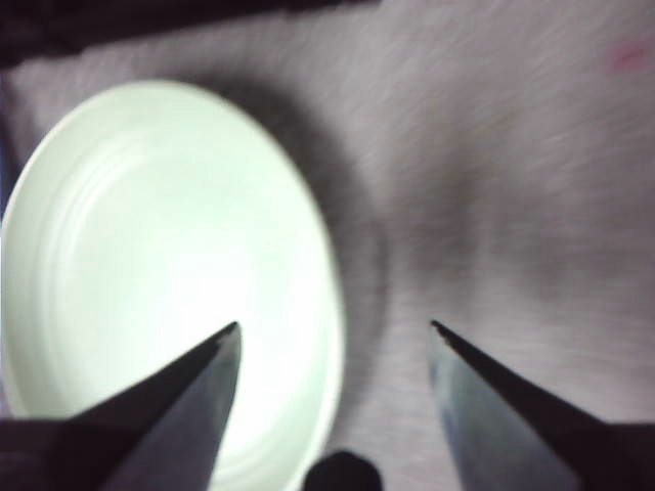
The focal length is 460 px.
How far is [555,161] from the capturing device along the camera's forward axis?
0.16 m

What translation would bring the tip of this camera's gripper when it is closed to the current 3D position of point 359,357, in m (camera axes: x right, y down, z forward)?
(0.010, 0.022, 0.059)

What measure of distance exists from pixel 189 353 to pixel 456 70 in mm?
141

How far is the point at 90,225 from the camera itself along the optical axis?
0.26 metres

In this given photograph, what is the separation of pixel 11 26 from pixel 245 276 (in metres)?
0.17

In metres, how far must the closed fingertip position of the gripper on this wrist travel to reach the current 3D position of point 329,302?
0.05

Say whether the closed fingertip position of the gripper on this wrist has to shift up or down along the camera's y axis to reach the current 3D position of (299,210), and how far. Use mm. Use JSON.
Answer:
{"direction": "up", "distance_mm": 41}

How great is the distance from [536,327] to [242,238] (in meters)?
0.13

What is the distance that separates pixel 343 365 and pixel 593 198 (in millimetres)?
115

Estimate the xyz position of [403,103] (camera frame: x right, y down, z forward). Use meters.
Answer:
(0.027, -0.057, 0.186)

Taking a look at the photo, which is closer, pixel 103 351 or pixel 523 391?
pixel 523 391

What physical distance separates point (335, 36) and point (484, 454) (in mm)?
172

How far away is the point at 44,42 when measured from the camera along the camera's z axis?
0.798 ft

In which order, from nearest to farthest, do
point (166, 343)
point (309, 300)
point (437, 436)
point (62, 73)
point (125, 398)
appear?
point (125, 398) < point (437, 436) < point (309, 300) < point (166, 343) < point (62, 73)

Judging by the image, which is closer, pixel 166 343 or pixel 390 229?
pixel 390 229

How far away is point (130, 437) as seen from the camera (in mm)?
71

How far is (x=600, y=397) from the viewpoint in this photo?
155 mm

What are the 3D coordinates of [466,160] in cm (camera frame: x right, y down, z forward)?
(4.9, -3.2, 17.5)

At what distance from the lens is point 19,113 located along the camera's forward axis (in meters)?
0.29

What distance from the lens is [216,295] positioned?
225 millimetres

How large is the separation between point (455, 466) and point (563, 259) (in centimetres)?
8.6

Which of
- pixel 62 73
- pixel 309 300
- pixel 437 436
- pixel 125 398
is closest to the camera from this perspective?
pixel 125 398

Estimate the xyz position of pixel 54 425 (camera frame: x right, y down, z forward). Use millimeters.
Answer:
(-35, 23, 57)

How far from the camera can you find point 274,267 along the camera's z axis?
0.21m

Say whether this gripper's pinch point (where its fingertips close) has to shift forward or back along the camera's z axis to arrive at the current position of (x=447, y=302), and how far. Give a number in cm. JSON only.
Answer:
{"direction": "forward", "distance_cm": 4.4}

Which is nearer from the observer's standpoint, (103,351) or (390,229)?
(390,229)

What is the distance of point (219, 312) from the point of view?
0.735ft
